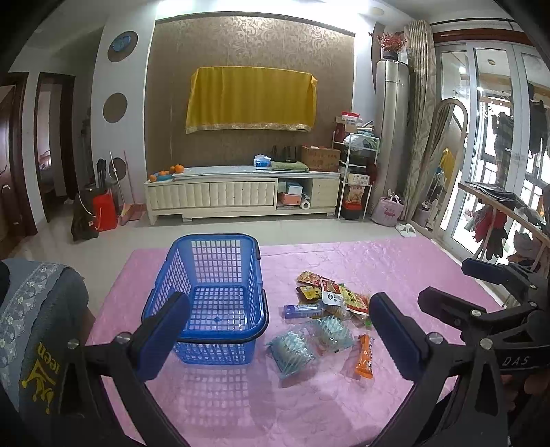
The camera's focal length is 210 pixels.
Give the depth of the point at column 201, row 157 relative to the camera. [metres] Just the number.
1.76
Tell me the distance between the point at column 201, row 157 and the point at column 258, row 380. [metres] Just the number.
1.86
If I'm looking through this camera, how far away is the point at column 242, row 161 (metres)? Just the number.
1.86
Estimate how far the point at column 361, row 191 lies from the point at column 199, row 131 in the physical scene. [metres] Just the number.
1.56
